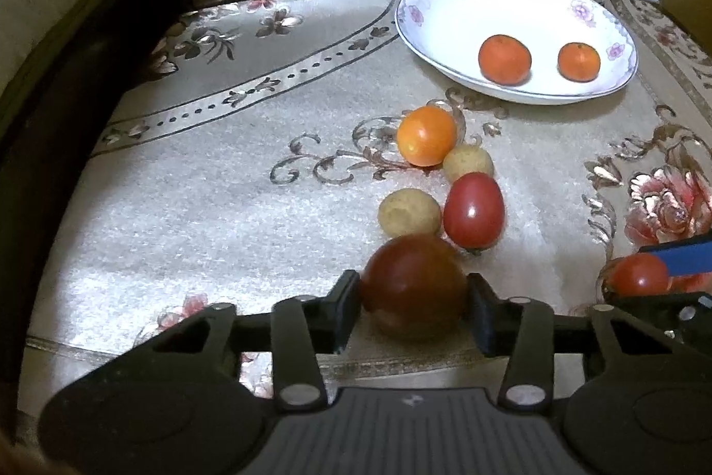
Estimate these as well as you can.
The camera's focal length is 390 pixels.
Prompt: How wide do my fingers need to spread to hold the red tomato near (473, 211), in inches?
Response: 1.1in.

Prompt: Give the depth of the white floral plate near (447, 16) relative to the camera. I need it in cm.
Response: 29.0cm.

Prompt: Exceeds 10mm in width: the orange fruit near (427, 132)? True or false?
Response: True.

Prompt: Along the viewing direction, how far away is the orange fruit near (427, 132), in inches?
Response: 7.6in.

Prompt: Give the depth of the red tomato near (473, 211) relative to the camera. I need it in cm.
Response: 16.4cm.

